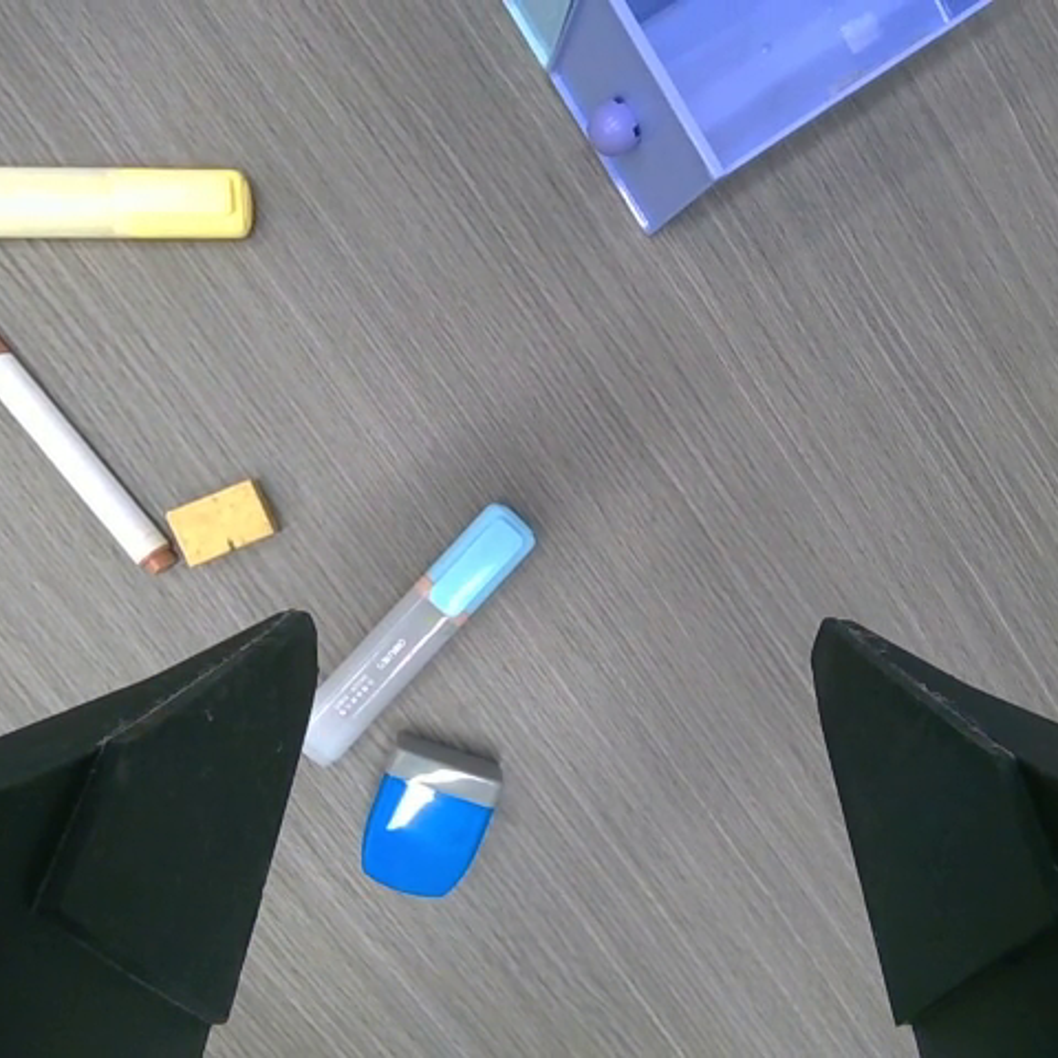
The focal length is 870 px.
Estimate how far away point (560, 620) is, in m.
0.345
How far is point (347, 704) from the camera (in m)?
0.318
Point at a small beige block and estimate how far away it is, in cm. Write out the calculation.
Position in the image: (228, 519)
Edges: (177, 540), (265, 504)
Size in the image = sqrt((265 - 177)**2 + (540 - 504)**2) = 95 px
Real size ~ 3.3 cm
Distance = focal length * real size / size in the image = 870 * 3.3 / 95 = 30.2 cm
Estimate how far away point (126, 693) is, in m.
0.102
